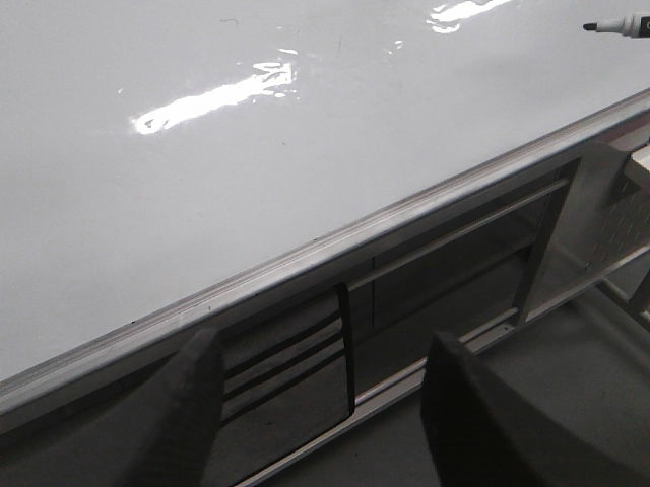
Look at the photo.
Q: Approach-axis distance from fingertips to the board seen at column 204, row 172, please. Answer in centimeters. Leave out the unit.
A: 22.8
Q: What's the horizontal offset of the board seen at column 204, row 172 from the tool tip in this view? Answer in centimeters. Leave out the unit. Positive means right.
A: -7.7
